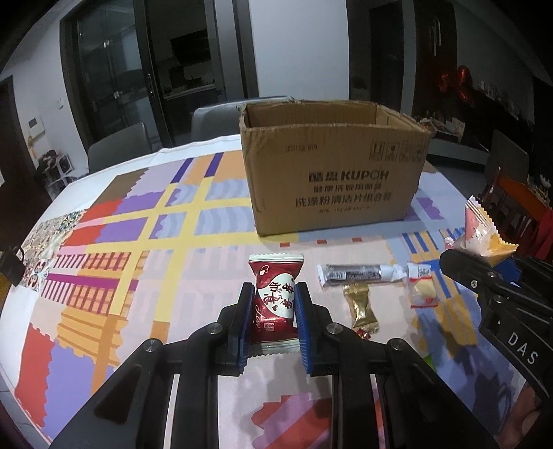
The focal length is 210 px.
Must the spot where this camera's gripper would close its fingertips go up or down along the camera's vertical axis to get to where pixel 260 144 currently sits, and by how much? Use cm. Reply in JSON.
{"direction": "up", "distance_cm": 12.2}

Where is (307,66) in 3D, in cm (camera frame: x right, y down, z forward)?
(20.1, -103.0, 98.4)

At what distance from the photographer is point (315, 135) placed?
189 mm

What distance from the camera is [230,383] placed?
16.2 centimetres

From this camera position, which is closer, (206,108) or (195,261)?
(195,261)

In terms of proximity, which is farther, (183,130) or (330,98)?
(183,130)

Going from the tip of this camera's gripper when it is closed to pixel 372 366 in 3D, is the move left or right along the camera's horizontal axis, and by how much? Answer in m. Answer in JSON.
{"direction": "right", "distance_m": 0.036}

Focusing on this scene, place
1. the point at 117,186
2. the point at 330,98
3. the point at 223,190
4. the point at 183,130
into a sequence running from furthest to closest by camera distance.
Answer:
the point at 183,130 > the point at 330,98 > the point at 117,186 > the point at 223,190

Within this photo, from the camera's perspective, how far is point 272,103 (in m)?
0.284

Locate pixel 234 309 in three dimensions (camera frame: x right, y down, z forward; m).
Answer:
(-0.018, 0.034, 0.093)

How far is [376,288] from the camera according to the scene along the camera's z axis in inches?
8.65

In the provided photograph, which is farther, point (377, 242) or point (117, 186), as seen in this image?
point (117, 186)

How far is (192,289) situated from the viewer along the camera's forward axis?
239 millimetres

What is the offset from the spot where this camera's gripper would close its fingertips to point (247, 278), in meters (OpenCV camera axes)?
(-0.031, 0.016, 0.117)

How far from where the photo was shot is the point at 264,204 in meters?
0.248

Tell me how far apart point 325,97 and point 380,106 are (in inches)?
43.36

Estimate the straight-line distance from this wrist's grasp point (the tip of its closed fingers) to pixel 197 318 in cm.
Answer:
13.1

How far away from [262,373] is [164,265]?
0.637 feet

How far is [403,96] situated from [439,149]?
2.606ft

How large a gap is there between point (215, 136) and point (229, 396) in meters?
0.698

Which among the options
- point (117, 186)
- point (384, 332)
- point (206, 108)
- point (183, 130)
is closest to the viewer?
point (384, 332)

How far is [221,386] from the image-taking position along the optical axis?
159 mm

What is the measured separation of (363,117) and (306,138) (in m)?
0.195

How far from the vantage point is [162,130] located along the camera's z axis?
1308 mm

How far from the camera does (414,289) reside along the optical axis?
0.203 m

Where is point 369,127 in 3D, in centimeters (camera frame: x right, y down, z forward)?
(9.8, -11.0, 18.2)

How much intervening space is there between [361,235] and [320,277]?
98 mm
